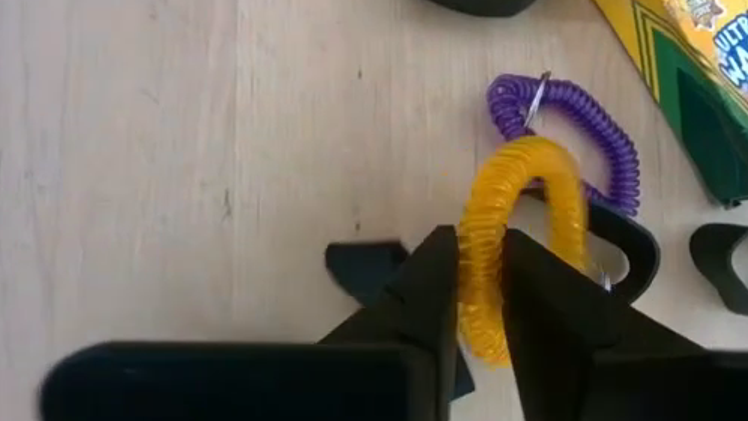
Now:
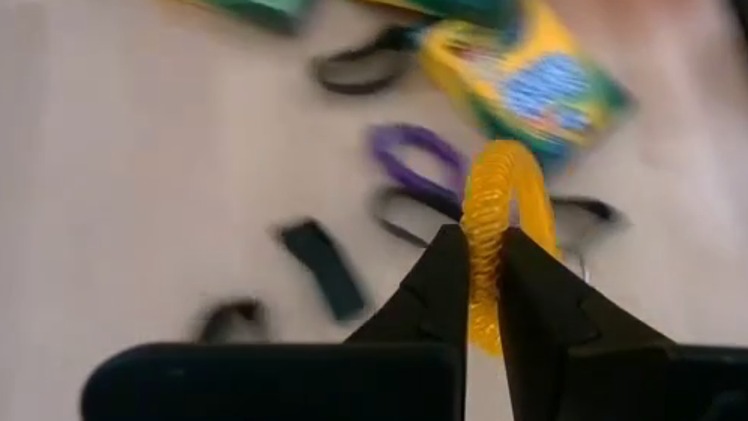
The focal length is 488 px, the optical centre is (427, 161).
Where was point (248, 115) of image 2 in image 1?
[286, 21]
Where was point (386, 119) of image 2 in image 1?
[519, 62]
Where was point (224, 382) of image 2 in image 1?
on the gripper
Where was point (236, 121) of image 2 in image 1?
[265, 29]
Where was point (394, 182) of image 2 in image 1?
hidden
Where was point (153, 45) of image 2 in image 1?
out of view
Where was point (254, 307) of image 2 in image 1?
hidden
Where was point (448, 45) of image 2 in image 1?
out of view
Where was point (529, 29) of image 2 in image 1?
out of view
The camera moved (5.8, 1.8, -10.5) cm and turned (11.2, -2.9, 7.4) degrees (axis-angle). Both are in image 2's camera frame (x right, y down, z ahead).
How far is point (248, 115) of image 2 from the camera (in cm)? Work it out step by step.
In image 1: (286, 21)
Lens distortion: small
Corrected for the turn = (286, 21) rotated by (-11.2, 2.9, -7.4) degrees = (306, 138)
Parallax in x = 306 - 248 = 58 px
Pixels from centre = 306 - 427 = -121 px
Depth = (focal length · move right - pixels from centre · move ahead) / parallax = (488 · 5.8 - (-121) · (-10.5)) / 58 = (2830.4 - 1270.5) / 58 = 1559.9 / 58 = 26.9 cm
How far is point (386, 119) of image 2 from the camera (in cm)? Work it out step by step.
In image 1: (519, 62)
Lens distortion: small
Corrected for the turn = (519, 62) rotated by (-11.2, 2.9, -7.4) degrees = (535, 146)
Parallax in x = 535 - 386 = 149 px
Pixels from centre = 535 - 427 = 108 px
Depth = (focal length · move right - pixels from centre · move ahead) / parallax = (488 · 5.8 - 108 · (-10.5)) / 149 = (2830.4 - (-1134)) / 149 = 3964.4 / 149 = 26.6 cm
